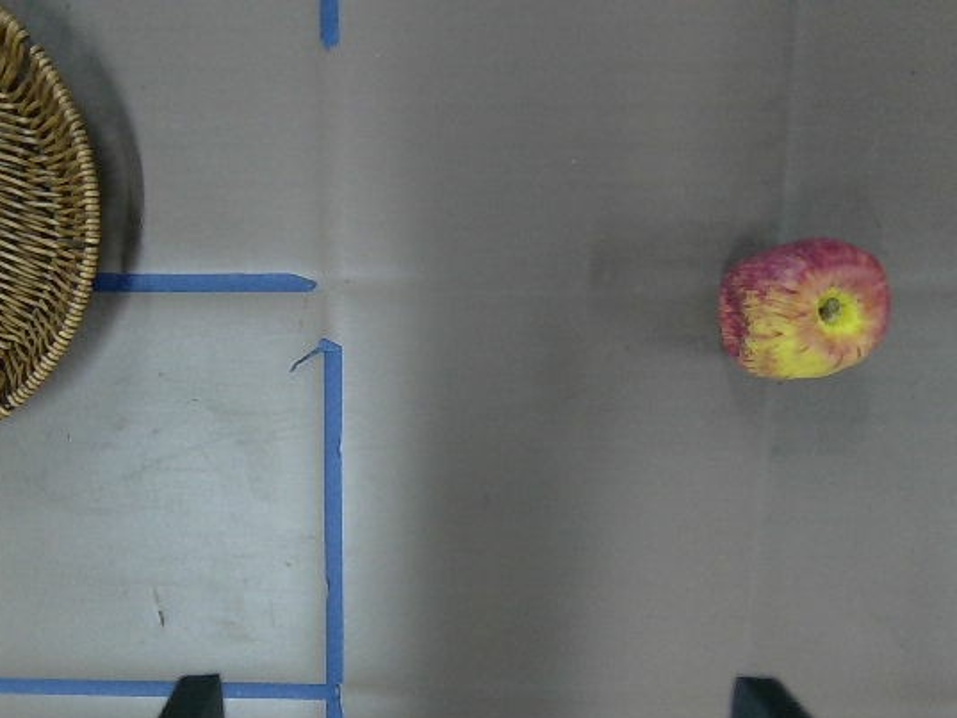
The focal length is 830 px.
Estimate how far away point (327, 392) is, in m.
0.45
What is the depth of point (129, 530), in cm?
47.2
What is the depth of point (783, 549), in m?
0.46
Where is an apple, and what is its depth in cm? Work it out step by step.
Position in the image: (804, 303)
Edge pixels: (805, 239), (805, 376)
Size in pixels = 376 - 239 = 137 px
True size ~ 6.4 cm
Distance from the camera = focal length * true size / size in pixels = 830 * 6.4 / 137 = 38.8 cm
